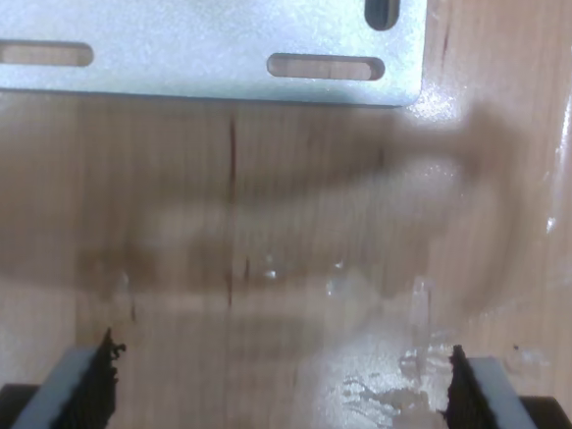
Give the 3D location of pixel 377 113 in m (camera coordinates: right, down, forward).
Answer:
(0.026, -0.028, 0.168)

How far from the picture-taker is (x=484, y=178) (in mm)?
172

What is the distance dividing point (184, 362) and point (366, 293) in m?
0.06

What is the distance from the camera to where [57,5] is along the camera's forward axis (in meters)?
0.16

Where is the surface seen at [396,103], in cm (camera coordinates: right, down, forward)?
(3.0, -3.1, 16.4)

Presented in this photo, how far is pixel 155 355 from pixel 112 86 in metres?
0.08

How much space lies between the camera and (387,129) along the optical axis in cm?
16.9

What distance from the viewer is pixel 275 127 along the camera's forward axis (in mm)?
168

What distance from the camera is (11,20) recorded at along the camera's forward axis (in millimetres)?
158

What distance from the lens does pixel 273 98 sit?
0.16 m

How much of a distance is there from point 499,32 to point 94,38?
0.11m

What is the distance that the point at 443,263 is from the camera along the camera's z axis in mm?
175

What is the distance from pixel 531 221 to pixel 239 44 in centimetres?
9.7

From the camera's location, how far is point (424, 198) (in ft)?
0.56

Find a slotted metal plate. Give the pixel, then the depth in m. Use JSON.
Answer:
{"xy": [191, 34], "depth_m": 0.160}
